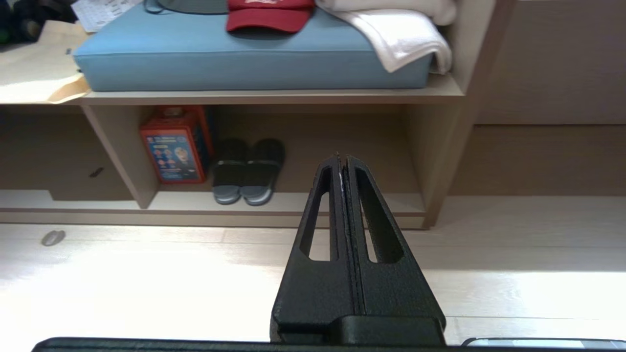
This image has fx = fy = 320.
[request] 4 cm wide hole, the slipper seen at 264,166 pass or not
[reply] no
